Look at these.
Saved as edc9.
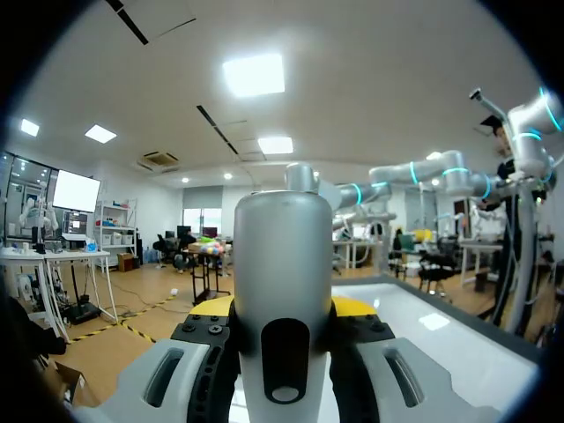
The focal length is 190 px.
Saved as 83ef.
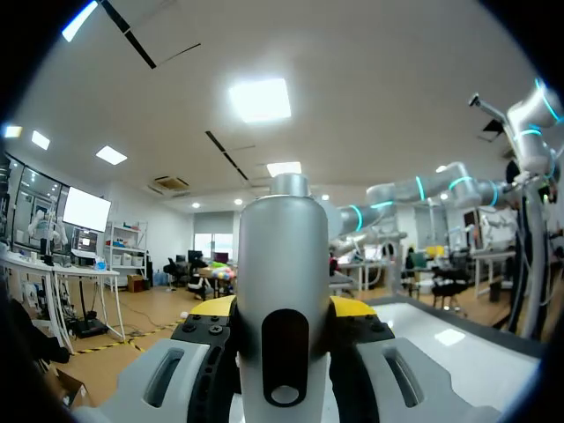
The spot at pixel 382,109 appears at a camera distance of 6.0 feet.
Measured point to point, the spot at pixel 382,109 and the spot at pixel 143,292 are 18.0 feet apart.
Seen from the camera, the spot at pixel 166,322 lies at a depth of 6.1 feet.
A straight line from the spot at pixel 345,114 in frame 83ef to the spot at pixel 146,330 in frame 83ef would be 11.9 feet long.
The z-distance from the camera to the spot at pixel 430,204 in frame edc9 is 13.0 feet.
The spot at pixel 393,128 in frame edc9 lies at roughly 8.0 feet from the camera.
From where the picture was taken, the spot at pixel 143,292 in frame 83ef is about 9.9 feet away.
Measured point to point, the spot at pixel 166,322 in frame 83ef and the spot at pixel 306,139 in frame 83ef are 10.8 feet apart.
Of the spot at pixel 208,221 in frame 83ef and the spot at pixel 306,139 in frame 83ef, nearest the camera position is the spot at pixel 306,139 in frame 83ef.
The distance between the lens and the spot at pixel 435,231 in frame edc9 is 12.7 feet.
